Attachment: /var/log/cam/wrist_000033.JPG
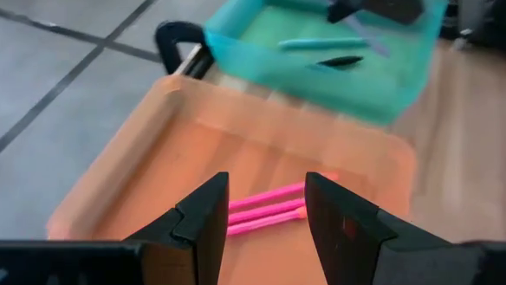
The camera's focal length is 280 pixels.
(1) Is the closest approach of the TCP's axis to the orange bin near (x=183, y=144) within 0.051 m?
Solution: No.
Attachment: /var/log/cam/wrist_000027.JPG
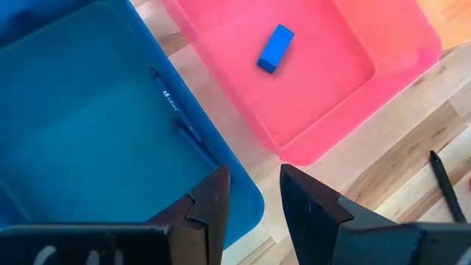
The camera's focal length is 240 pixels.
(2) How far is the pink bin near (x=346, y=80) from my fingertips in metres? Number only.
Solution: 0.214
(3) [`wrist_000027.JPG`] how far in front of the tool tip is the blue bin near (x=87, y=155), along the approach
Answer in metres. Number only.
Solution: 0.103
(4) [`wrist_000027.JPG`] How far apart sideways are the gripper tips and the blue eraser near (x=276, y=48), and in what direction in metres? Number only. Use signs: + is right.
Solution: 0.030
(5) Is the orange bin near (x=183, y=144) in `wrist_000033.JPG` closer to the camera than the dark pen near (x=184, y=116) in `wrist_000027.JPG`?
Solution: No.
